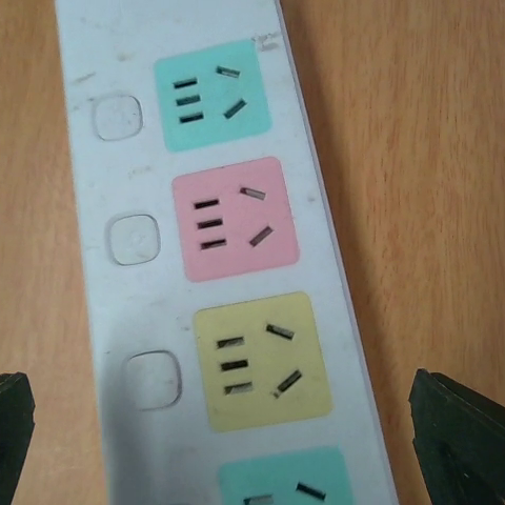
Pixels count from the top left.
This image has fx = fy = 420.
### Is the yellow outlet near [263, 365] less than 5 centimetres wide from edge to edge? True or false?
True

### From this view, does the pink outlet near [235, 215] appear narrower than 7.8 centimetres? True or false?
True

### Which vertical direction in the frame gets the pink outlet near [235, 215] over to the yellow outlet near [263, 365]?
down

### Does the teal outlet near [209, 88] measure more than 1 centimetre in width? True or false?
True

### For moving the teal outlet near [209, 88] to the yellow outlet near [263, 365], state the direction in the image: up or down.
down

